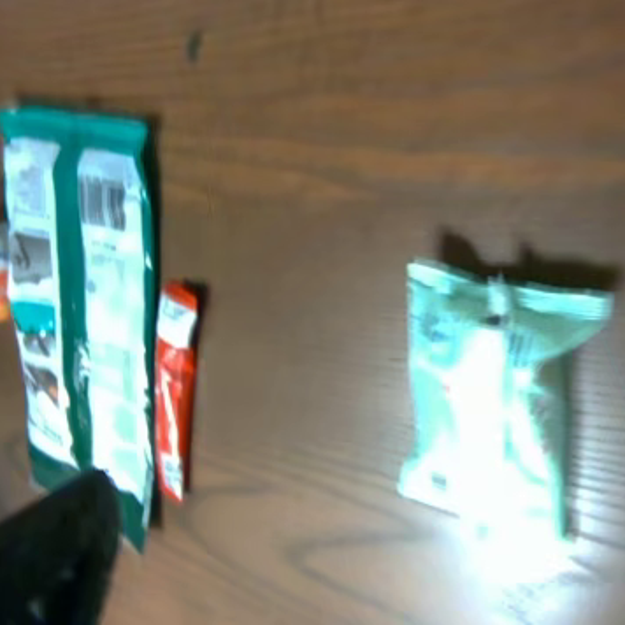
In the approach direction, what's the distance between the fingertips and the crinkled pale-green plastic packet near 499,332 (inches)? 5.3 in along the approach axis.
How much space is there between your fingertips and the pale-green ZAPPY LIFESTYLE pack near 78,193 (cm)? Approximately 33.4 cm.
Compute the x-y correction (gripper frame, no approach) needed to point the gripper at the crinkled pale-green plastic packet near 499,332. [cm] Move 5.1 cm right and 3.5 cm down.
